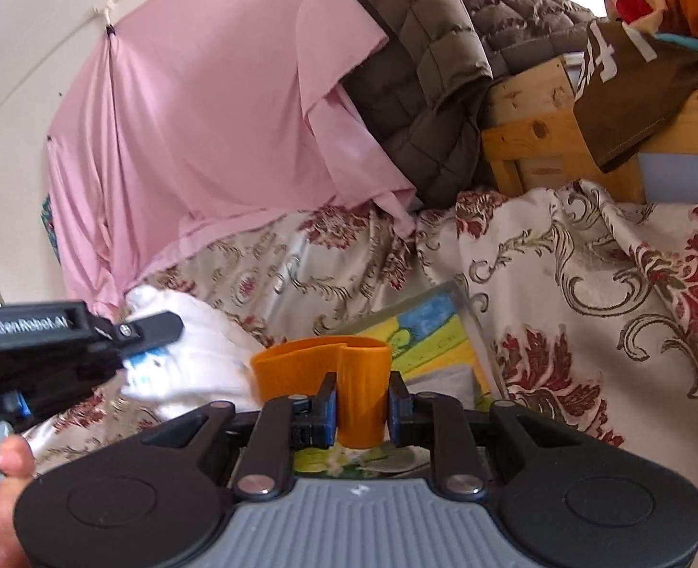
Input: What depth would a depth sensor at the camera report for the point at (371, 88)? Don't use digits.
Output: sixty-four centimetres
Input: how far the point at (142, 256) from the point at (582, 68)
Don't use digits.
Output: one hundred ten centimetres
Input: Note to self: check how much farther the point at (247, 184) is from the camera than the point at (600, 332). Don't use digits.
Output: seventy-five centimetres
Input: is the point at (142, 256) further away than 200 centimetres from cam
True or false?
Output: false
